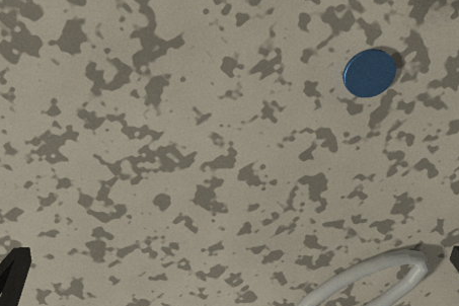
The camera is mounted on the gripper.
### What distance is the coin at (369, 73) from the robot's fingertips? Reply in plain English.
Something like 3.7 in.

### Which way, and how far, should the hand shift sideways to be centered on the spot at (77, 252)? Reply in plain English.
About 2.2 in left, I think.

### Still short of the spot at (77, 252) after the jaws advance 4 in straight ahead? Return a boolean.
false

